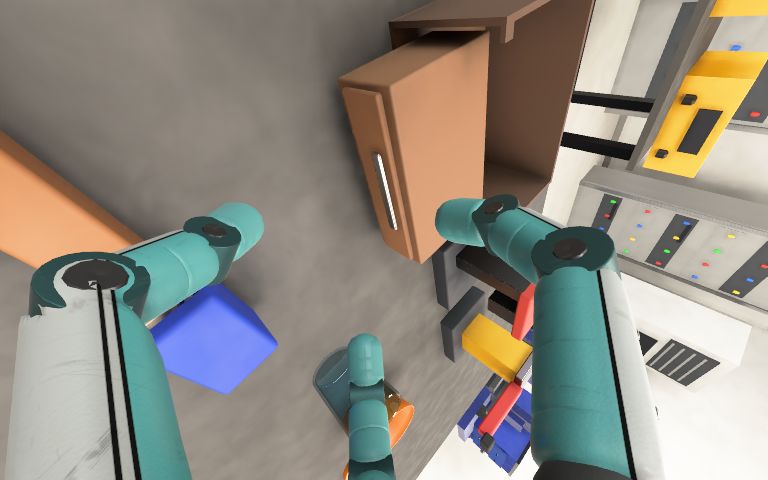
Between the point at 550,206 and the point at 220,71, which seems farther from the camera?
the point at 550,206

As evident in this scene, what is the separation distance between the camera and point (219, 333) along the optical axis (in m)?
0.167

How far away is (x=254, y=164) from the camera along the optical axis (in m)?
0.187

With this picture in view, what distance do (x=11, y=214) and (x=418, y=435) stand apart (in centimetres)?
84.5

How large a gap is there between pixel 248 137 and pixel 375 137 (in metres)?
0.077

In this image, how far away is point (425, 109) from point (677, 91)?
6.194 feet

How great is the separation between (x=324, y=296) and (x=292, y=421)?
166 millimetres

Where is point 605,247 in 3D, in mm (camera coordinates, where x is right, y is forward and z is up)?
(52, 70, -2)

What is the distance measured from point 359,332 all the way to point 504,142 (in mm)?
276

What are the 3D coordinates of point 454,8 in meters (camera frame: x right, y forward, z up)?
(0.046, 0.196, 0.152)

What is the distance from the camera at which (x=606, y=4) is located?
7.074 feet

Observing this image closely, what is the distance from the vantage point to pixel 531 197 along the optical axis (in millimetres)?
311

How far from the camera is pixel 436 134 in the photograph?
20.2cm

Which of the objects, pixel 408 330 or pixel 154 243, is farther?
pixel 408 330

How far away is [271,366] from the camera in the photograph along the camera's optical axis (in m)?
0.275

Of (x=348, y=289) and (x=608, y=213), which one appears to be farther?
(x=608, y=213)

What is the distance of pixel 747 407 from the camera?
11.933 feet

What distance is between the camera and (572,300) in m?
0.063

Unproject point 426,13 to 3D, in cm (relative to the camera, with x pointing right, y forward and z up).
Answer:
(2.9, 20.2, 15.4)

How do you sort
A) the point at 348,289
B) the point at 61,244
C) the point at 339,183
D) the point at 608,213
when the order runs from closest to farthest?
the point at 61,244
the point at 339,183
the point at 348,289
the point at 608,213

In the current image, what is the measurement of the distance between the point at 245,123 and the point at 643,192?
15.177 feet

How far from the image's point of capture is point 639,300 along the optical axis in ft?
11.735

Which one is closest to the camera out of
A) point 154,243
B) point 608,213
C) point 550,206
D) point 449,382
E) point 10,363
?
point 154,243
